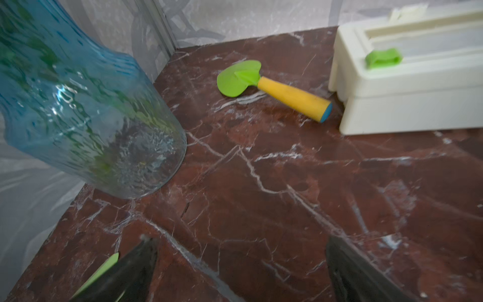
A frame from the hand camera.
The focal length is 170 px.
Please give the horizontal and the vertical move that line up the jaws with the yellow handle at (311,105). I need it in centimetres.

8.5 to the right, then 4.1 up

If the gripper moves 6 centimetres in the direction it points, is it still short of the yellow handle, or not? (yes/no)

yes

